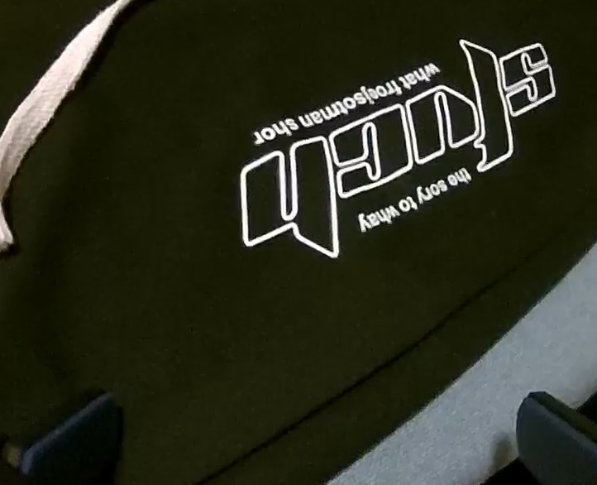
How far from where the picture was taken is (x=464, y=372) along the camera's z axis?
16.9 cm

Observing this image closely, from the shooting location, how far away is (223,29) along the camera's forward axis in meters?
0.20

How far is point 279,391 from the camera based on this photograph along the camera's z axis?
0.15 meters

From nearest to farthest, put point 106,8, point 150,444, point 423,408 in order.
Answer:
point 150,444
point 423,408
point 106,8

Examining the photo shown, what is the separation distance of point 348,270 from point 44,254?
0.08 metres

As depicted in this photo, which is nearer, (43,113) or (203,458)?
(203,458)

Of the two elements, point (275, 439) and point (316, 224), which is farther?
point (316, 224)

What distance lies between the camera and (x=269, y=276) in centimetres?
16.5

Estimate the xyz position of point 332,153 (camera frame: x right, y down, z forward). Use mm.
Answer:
(10, -27, 184)

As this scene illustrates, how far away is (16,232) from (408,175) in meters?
0.12

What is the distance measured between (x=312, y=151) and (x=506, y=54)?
0.10m

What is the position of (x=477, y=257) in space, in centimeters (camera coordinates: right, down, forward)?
(5.4, 0.5, 18.3)

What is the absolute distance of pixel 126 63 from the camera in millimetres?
182

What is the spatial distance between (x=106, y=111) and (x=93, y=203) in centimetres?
3.0

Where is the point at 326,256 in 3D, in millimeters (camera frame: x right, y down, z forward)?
(8, 4, 171)

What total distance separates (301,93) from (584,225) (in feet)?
0.35

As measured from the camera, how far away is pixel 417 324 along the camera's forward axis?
0.17m

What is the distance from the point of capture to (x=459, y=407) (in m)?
0.17

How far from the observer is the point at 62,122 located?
6.64 inches

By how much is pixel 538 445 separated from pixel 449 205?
0.278 ft

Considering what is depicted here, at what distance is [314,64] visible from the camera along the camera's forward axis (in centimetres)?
19.7

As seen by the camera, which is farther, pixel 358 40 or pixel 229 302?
pixel 358 40

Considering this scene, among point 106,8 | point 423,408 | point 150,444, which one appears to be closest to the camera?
point 150,444
